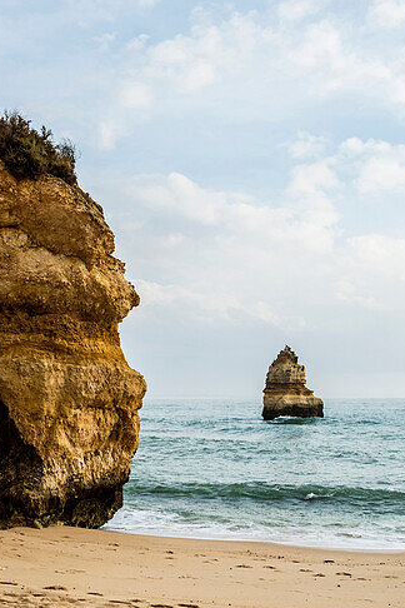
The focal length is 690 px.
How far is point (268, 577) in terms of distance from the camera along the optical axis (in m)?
9.24

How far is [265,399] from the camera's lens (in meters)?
60.3

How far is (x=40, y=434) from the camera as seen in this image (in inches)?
451

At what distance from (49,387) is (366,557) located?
5882 mm

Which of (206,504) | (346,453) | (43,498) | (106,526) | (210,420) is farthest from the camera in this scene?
(210,420)

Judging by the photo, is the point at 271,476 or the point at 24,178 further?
the point at 271,476

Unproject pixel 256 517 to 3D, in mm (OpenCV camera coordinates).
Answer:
(1225, 4965, 15971)

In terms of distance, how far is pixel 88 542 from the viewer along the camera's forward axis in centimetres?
1078

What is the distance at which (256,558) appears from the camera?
10.5 metres

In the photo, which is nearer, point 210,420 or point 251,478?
point 251,478

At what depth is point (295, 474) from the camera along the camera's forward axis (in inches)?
947

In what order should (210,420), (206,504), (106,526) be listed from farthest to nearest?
(210,420) → (206,504) → (106,526)

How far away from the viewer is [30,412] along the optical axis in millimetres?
11378

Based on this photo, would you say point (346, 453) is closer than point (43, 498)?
No

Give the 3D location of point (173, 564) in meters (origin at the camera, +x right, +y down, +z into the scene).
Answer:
(-0.43, 3.75, 9.67)

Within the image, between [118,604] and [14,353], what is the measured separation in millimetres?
5631

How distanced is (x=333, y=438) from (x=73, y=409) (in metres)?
33.5

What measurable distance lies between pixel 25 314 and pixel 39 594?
5627mm

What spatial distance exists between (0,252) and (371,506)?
11.7 meters

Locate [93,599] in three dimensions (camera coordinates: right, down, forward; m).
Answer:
(-1.18, 3.20, 7.13)

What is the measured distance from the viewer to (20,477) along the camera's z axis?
11447 mm

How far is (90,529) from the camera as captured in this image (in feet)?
39.3

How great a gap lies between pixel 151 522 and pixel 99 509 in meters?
2.45
